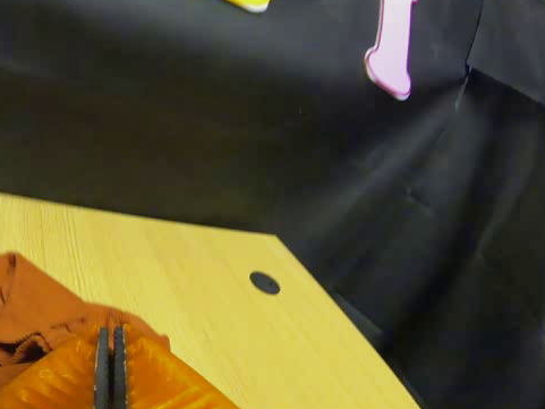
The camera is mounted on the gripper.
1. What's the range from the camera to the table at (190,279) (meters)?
0.416 meters
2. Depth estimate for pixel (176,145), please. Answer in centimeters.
42.6 centimeters
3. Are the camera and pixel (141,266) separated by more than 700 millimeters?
nope
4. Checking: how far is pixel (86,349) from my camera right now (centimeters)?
10.7 centimeters
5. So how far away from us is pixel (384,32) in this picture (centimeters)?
53.4 centimeters
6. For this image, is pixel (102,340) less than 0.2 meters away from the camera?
yep
